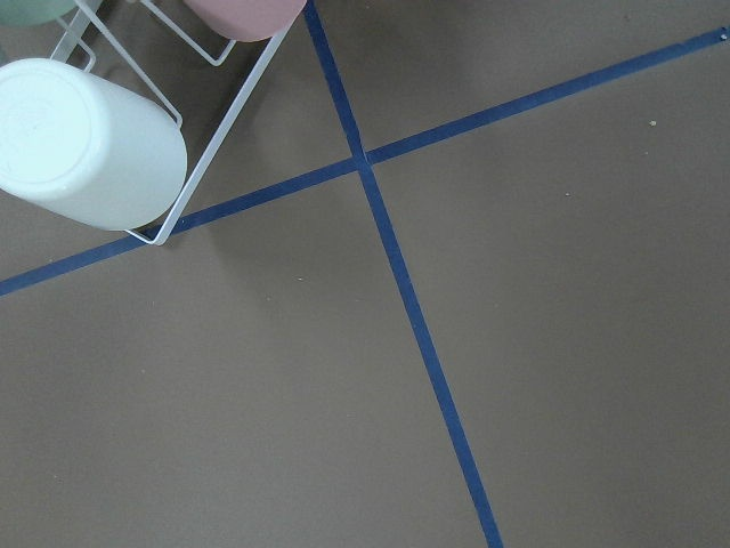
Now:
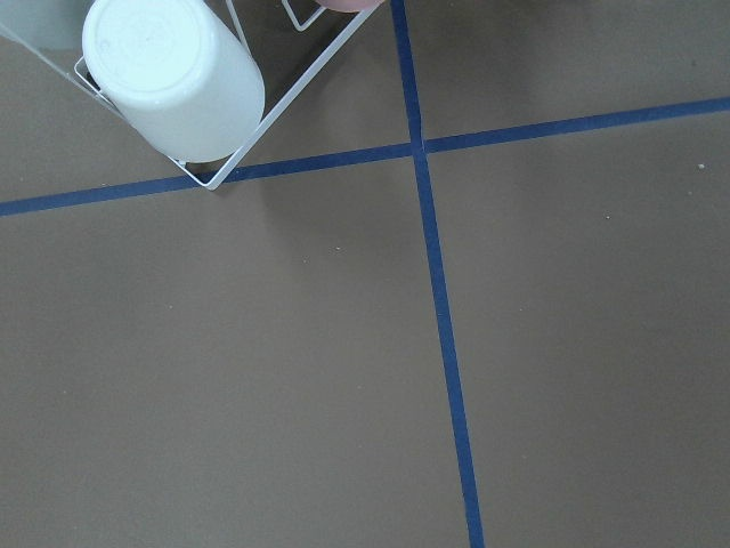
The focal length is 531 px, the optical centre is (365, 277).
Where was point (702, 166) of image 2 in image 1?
[653, 122]
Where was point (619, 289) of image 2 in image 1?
[593, 265]
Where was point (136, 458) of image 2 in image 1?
[139, 529]
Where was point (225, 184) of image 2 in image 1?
[172, 236]
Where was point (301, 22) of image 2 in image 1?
[216, 57]
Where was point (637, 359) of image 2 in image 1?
[623, 332]
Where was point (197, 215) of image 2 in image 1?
[151, 273]
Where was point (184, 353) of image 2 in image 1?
[166, 415]
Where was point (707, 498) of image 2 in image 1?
[720, 458]
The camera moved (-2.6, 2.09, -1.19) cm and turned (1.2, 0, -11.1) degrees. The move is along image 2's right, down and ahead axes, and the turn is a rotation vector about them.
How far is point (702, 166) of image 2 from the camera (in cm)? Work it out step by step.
Match in image 1: (653, 122)
Lens distortion: small
Corrected for the turn = (653, 122) rotated by (-1.2, 0, 11.1) degrees = (675, 192)
Parallax in x = 675 − 702 = -27 px
Pixels from centre = 675 − 365 = 310 px
Depth = (focal length × move right − pixels from centre × move ahead) ÷ parallax = (531 × (-2.6) − 310 × (-1.19)) ÷ (-27) = (-1380.6 − (-368.9)) ÷ (-27) = -1011.7 ÷ (-27) = 37.5 cm
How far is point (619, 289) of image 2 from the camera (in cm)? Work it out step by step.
Match in image 1: (593, 265)
Lens distortion: small
Corrected for the turn = (593, 265) rotated by (-1.2, 0, 11.1) degrees = (590, 320)
Parallax in y = 320 − 289 = 31 px
Pixels from centre = 320 − 277 = 43 px
Depth = (focal length × move down − pixels from centre × move ahead) ÷ parallax = (531 × 2.09 − 43 × (-1.19)) ÷ 31 = (1109.79 − (-51.17)) ÷ 31 = 1160.96 ÷ 31 = 37.5 cm
